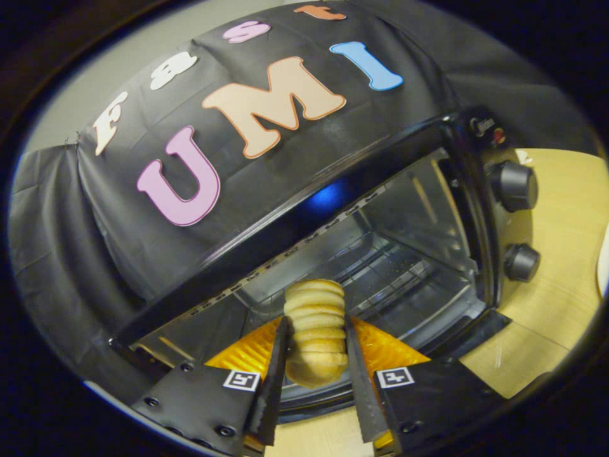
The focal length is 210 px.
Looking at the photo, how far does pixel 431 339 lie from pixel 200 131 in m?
0.721

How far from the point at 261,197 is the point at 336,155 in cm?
25.1

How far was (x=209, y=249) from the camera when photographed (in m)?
0.602

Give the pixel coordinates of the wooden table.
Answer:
(560, 254)

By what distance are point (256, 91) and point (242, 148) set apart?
0.223 metres

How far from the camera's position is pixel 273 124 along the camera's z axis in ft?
1.688

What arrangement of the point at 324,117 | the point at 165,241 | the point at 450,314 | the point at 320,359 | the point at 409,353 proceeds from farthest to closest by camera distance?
the point at 165,241 → the point at 324,117 → the point at 450,314 → the point at 320,359 → the point at 409,353

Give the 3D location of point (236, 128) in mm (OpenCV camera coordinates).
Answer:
(-199, -328, 508)

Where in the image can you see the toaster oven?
[415,229]

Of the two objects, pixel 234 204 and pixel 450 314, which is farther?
pixel 234 204

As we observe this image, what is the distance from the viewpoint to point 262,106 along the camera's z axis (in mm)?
495

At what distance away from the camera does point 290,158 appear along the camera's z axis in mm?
545

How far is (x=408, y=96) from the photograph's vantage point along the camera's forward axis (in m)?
0.508

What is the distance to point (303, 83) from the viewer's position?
1.579 ft

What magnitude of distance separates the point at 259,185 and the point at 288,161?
0.108 metres

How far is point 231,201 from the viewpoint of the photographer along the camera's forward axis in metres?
0.566

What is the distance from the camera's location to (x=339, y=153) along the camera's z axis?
0.549 meters

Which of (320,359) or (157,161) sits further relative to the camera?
(157,161)

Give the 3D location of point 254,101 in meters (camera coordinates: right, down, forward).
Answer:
(-0.153, -0.429, 0.488)
